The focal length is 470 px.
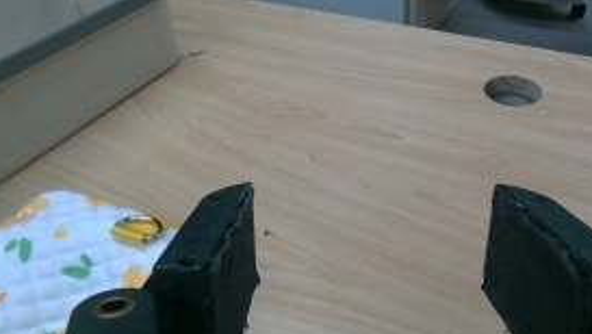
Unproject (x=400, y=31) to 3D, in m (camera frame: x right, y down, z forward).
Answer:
(0.115, -0.149, 0.517)

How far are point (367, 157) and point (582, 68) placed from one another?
0.763ft

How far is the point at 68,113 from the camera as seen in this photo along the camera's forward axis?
427 millimetres

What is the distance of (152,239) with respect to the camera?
9.60 inches

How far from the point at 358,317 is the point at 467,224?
0.098m

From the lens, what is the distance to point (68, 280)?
236mm

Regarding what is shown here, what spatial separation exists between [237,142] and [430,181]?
0.532 feet

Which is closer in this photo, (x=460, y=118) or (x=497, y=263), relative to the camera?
(x=497, y=263)

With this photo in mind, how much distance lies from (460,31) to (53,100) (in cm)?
154.0

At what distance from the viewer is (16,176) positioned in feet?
1.324

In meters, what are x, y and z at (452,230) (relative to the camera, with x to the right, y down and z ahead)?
(0.101, 0.042, 0.298)

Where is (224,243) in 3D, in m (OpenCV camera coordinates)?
(-0.012, 0.013, 0.078)

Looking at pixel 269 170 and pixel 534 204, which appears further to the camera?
pixel 269 170

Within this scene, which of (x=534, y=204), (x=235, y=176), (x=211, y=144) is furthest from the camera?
(x=211, y=144)

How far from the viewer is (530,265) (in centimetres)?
7.8

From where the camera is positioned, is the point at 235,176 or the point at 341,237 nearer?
the point at 341,237

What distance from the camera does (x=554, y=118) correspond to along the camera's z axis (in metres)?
0.371

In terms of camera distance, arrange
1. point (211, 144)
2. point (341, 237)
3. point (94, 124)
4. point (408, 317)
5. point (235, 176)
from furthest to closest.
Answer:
point (94, 124), point (211, 144), point (235, 176), point (341, 237), point (408, 317)

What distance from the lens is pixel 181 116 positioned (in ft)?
1.448

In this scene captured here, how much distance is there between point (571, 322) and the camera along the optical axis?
6.7cm

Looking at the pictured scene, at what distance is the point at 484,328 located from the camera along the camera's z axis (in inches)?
9.62

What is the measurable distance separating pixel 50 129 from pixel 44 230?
19.4 cm

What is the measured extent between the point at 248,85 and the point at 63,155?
0.175 meters
